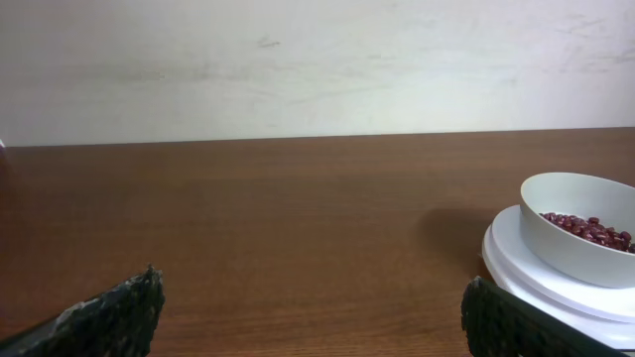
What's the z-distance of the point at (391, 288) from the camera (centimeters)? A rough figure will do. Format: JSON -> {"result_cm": 31}
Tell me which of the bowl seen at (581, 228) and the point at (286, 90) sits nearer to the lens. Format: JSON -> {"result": "bowl seen at (581, 228)"}
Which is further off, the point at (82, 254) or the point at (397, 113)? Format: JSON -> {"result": "point at (397, 113)"}
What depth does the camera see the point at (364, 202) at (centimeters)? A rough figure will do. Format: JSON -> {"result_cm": 43}
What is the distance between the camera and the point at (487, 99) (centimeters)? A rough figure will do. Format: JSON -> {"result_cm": 61}
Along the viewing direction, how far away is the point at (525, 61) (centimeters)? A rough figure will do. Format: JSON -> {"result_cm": 58}
